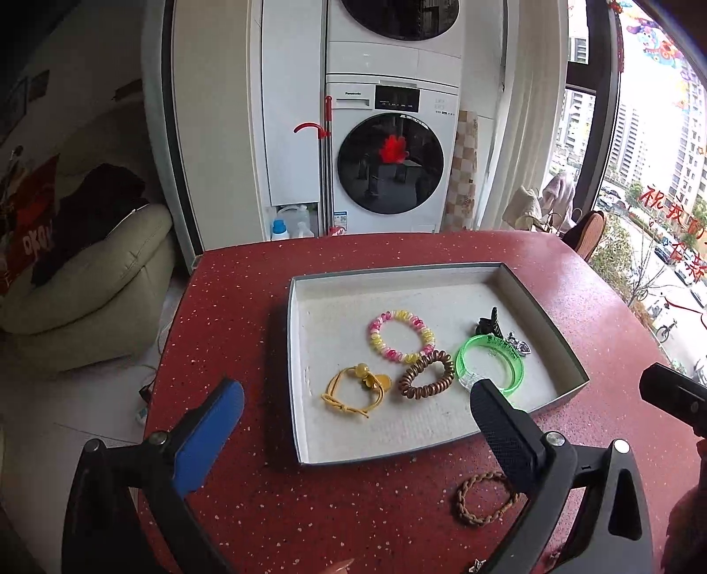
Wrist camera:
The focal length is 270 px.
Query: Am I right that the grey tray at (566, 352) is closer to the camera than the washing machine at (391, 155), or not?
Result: Yes
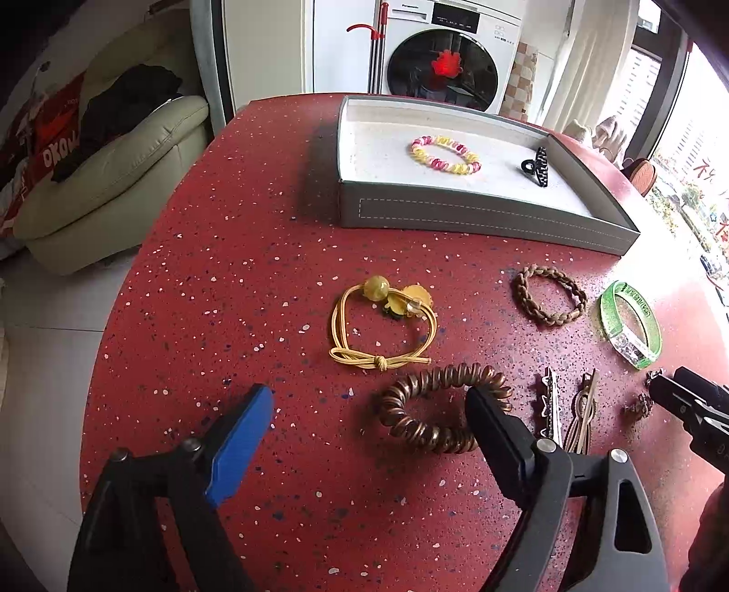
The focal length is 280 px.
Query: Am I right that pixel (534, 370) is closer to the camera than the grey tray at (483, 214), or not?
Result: Yes
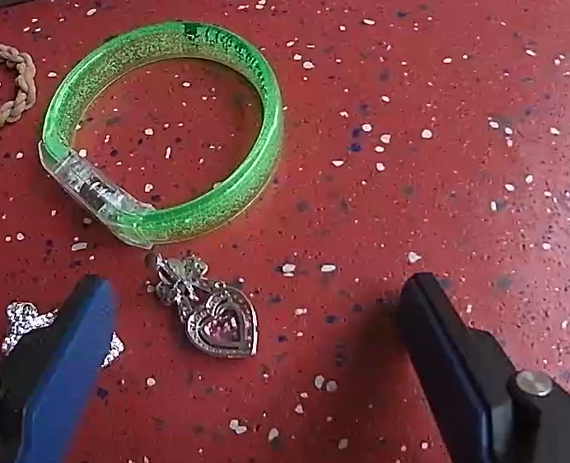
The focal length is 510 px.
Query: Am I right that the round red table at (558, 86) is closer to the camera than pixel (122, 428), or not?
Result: No
